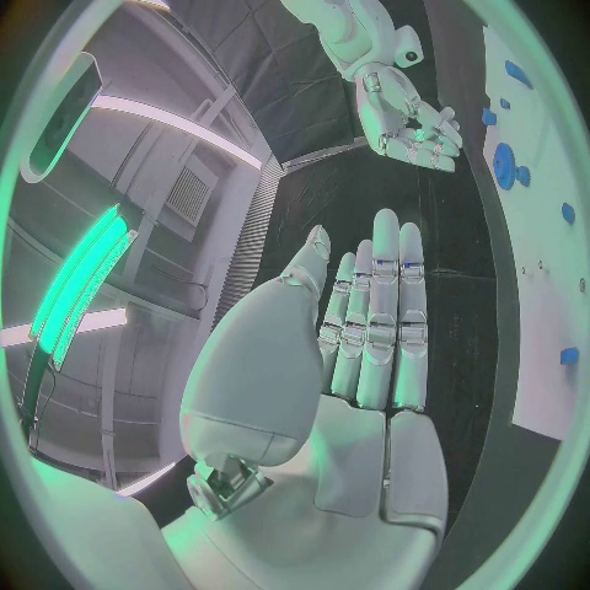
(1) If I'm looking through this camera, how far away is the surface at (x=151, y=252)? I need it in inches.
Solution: It's about 59.1 inches away.
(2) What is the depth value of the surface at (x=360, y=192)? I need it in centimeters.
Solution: That's 84.9 centimeters.
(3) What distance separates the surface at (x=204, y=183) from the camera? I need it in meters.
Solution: Around 1.839 meters.
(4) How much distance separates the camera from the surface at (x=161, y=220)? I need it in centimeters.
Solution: It's roughly 150.9 centimeters from the lens.
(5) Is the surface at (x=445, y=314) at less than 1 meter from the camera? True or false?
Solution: True
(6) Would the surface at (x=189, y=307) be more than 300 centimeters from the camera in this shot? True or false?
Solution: False
